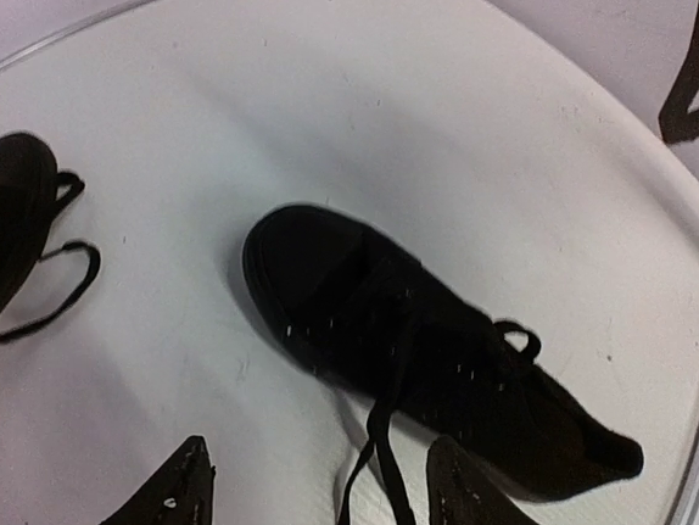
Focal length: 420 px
The gripper's remaining advance to be level with the shoe @ (3, 205) is 12.4 cm.
The gripper is lined up with the shoe @ (3, 205) once it moves 19.3 cm left and 2.3 cm up.
